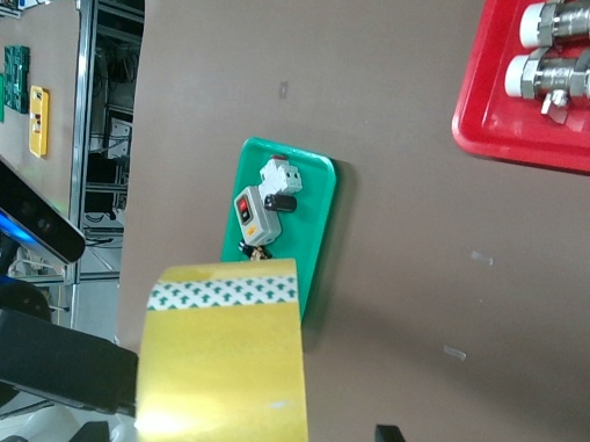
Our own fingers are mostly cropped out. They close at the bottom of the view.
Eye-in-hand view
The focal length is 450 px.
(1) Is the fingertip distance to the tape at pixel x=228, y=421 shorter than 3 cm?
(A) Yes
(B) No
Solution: (B) No
